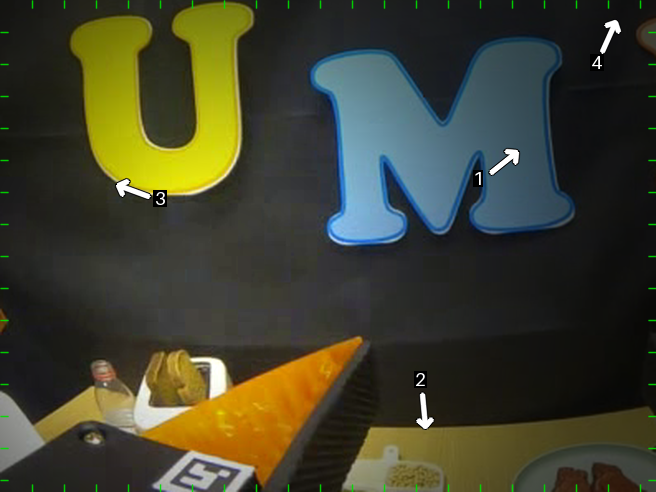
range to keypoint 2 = 836 millimetres
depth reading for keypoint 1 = 692 millimetres
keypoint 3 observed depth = 849 millimetres
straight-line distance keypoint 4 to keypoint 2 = 791 millimetres
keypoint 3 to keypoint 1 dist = 647 millimetres
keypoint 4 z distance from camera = 607 millimetres
